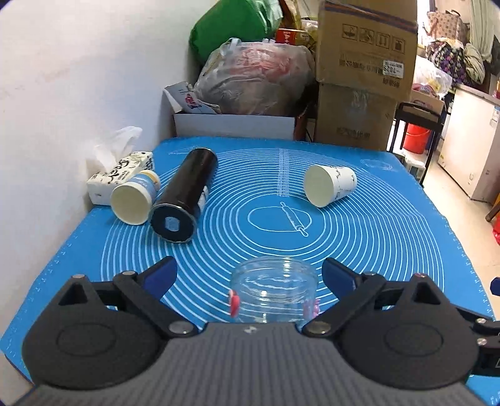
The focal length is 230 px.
1. dist the tissue box at <101, 184> to the white paper cup at <325, 184>? A rough figure will do.
15 in
2. width check, the white paper cup at <325, 184> vs 1 in: is it wider
(yes/no)
yes
3. The white paper cup at <325, 184> — depth? A rough figure will do.
14 in
